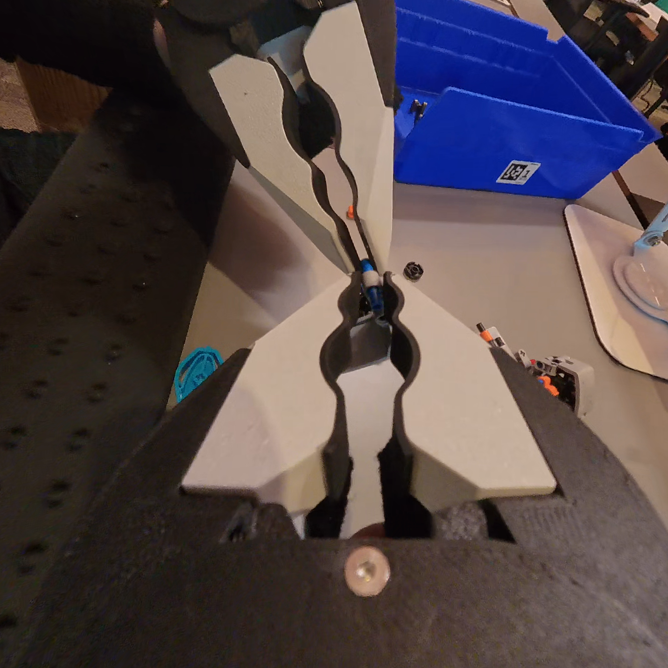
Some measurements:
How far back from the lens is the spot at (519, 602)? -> 47 millimeters.
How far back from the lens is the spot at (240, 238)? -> 282 millimeters.
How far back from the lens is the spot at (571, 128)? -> 323 millimeters.
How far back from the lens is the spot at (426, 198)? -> 366 millimeters.
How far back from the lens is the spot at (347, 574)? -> 51 millimeters.
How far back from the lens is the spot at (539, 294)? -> 337 millimeters.
